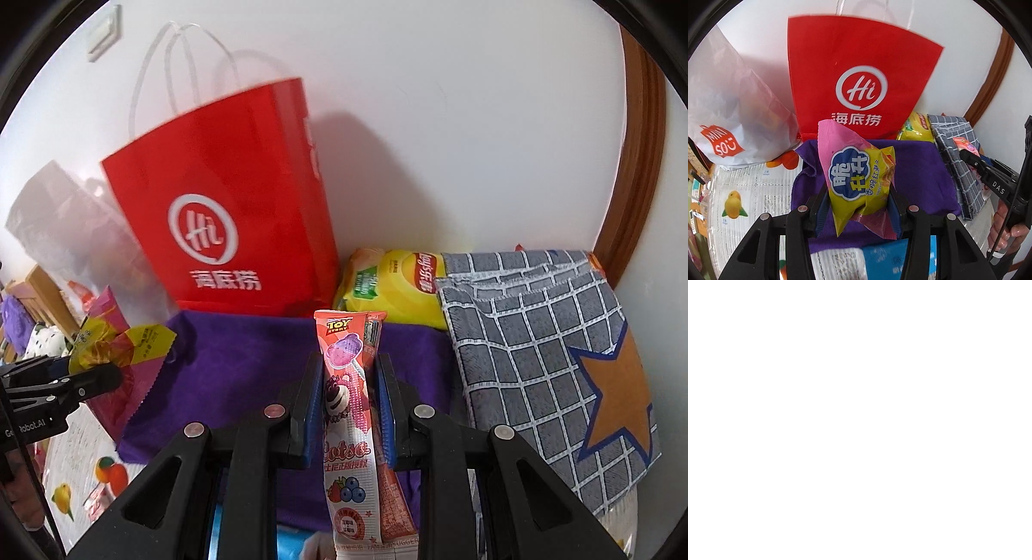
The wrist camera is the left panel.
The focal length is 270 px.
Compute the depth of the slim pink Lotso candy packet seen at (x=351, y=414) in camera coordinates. 3.4 inches
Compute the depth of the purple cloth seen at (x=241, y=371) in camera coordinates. 11.2 inches
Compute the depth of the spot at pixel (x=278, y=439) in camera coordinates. 2.6 inches
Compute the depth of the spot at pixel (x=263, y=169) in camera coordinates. 7.1 inches
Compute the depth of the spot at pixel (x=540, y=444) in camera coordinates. 6.5 inches
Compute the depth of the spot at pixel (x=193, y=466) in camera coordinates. 1.8 inches
